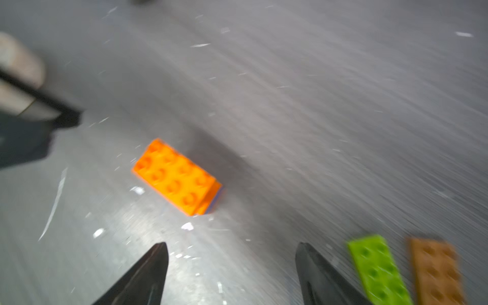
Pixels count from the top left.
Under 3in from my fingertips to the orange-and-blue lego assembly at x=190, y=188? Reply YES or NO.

YES

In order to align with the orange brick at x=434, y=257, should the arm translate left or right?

right

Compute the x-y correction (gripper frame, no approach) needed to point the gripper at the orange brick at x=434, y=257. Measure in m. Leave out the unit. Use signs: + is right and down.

(0.172, 0.056)

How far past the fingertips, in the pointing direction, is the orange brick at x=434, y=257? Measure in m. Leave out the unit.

0.035

